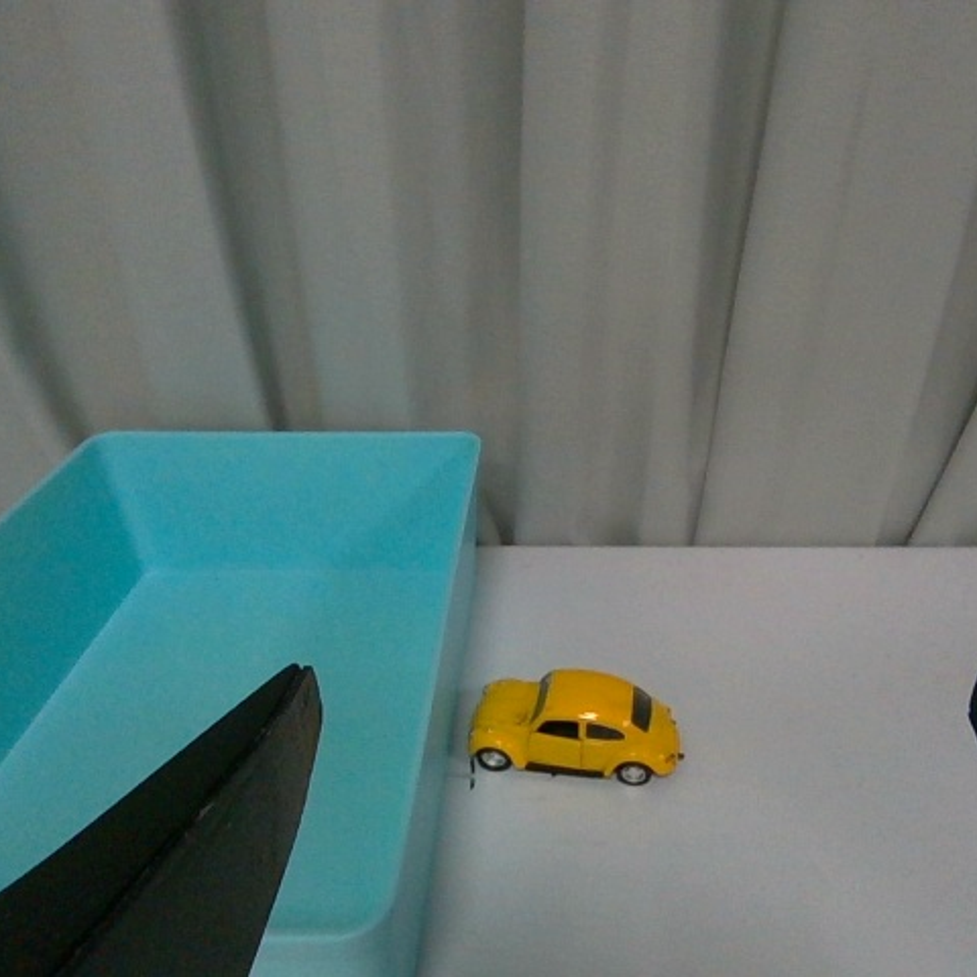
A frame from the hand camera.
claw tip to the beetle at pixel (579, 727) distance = 299 mm
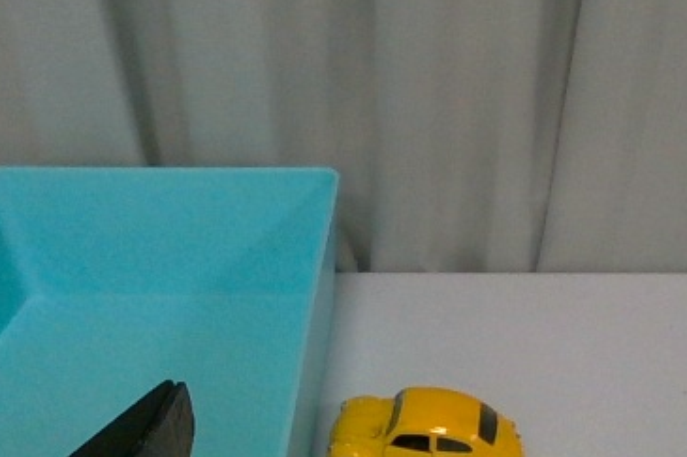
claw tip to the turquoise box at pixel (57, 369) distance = 447 mm
